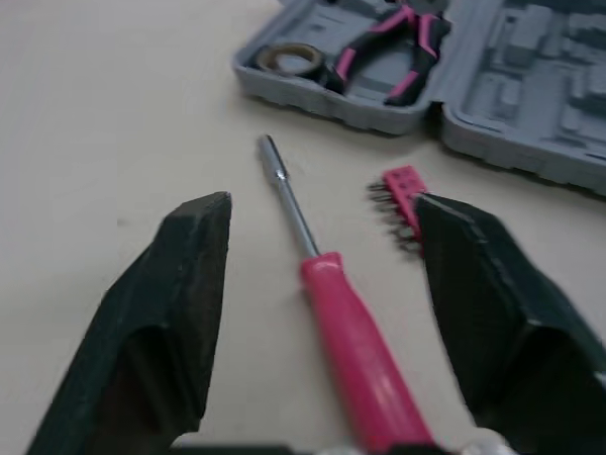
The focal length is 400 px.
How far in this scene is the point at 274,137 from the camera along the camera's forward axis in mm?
253

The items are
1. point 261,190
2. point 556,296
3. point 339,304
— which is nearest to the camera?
point 556,296

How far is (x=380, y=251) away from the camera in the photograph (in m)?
0.19

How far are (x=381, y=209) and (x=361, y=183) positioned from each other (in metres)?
0.02

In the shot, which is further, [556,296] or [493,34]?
[493,34]

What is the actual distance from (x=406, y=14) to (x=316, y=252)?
0.18 m

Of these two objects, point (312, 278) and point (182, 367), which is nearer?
point (182, 367)

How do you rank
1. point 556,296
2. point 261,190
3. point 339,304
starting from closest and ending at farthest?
point 556,296, point 339,304, point 261,190

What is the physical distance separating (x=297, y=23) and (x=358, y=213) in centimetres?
16.3

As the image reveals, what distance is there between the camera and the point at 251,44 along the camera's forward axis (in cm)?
26.1

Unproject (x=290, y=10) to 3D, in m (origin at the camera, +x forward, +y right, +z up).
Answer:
(0.285, -0.009, 0.158)

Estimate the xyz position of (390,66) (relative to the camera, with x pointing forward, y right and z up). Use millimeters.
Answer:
(255, 57, 105)

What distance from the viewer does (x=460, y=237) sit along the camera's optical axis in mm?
73

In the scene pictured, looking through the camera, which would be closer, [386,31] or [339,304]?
[339,304]

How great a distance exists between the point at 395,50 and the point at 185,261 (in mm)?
251

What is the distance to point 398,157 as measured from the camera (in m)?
0.23

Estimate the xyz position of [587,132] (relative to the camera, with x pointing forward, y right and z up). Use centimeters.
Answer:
(21.3, 15.9, 5.3)

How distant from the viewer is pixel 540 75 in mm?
242

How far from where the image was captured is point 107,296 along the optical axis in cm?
6.4

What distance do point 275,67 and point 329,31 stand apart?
0.06 m

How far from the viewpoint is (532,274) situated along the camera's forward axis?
0.06m

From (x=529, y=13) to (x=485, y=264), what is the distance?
28.2 centimetres

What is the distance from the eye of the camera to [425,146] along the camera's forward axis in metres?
0.23
